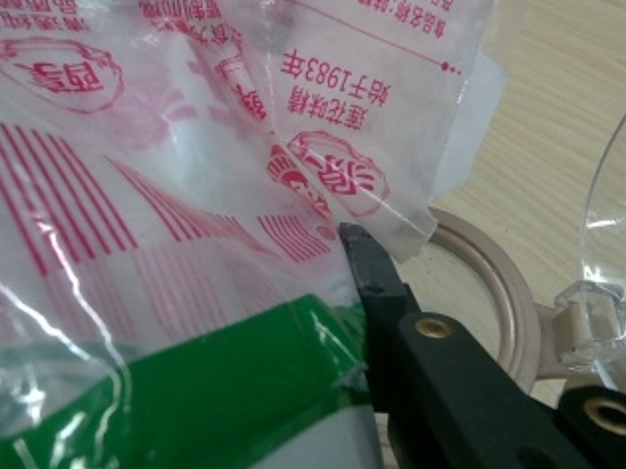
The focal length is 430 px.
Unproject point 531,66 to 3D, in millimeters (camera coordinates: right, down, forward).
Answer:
(151, -116, 302)

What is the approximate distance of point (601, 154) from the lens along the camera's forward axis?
255 millimetres

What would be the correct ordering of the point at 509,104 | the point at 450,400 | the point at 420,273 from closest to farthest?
the point at 450,400
the point at 420,273
the point at 509,104

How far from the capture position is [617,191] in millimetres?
240

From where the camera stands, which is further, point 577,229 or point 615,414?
point 577,229

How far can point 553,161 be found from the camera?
25.6cm

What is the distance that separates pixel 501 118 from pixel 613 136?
62 mm

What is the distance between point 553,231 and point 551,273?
2.6 centimetres

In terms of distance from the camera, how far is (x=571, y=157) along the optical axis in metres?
0.256

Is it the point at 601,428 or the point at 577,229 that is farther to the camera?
the point at 577,229

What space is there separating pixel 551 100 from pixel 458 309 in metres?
0.163

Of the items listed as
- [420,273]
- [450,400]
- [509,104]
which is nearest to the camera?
[450,400]

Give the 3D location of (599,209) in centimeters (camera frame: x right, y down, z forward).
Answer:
(15.4, -1.3, 23.6)

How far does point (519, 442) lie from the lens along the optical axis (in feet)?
0.167

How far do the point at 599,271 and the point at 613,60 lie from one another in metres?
0.167

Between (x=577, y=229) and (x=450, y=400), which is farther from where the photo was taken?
(x=577, y=229)

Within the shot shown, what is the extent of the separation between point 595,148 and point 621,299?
0.318 feet

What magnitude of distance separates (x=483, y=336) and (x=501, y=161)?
11.1 cm

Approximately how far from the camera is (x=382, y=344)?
77 millimetres

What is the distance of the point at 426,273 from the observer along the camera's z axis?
227 mm

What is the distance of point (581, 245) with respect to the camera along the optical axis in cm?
22.4

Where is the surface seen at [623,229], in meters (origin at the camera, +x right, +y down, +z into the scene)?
(0.161, -0.003, 0.228)

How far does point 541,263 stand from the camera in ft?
0.732
